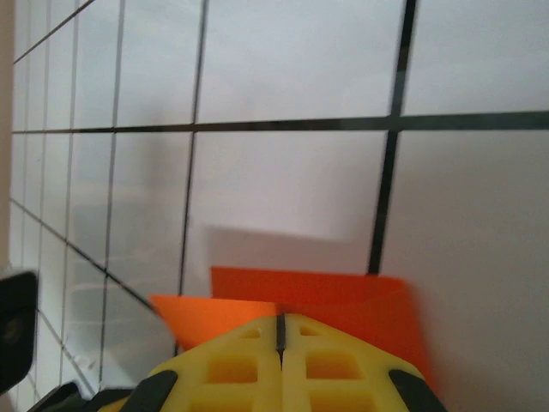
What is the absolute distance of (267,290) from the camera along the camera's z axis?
4.88 inches

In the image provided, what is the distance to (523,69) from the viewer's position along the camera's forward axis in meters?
0.072

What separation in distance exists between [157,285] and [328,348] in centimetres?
13.8

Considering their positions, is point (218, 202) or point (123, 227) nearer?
point (218, 202)

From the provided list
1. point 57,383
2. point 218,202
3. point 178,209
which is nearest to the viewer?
point 218,202

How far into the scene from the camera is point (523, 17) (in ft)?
0.236

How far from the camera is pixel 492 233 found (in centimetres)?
7.6

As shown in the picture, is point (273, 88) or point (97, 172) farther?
point (97, 172)

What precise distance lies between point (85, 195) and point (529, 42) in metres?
0.289

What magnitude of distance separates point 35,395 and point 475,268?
0.504 metres

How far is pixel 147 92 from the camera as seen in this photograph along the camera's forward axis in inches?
7.65

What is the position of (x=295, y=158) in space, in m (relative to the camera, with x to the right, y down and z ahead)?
(0.007, -0.018, 0.117)

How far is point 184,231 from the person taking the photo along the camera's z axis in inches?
6.55

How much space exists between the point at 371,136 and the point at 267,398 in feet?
0.238

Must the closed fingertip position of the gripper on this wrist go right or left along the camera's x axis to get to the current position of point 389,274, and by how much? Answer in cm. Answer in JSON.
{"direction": "right", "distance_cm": 3.0}

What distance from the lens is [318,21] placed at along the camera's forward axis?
109mm

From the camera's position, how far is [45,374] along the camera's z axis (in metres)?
0.362

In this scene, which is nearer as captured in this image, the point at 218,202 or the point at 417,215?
the point at 417,215

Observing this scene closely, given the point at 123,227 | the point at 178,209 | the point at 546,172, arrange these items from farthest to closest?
the point at 123,227
the point at 178,209
the point at 546,172

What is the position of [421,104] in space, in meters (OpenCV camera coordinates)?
(0.038, -0.027, 0.087)

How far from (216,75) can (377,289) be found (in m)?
0.111

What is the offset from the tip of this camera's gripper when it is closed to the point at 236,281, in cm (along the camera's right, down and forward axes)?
(-1.7, -0.5, 4.5)

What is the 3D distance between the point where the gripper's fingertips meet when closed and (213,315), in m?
0.027

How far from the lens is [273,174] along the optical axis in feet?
0.407

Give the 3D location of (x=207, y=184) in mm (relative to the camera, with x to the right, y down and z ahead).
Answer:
(-30, -12, 153)

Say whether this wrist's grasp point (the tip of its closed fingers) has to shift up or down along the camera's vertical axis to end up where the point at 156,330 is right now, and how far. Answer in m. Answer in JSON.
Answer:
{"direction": "down", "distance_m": 0.032}

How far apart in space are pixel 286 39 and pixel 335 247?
0.075m
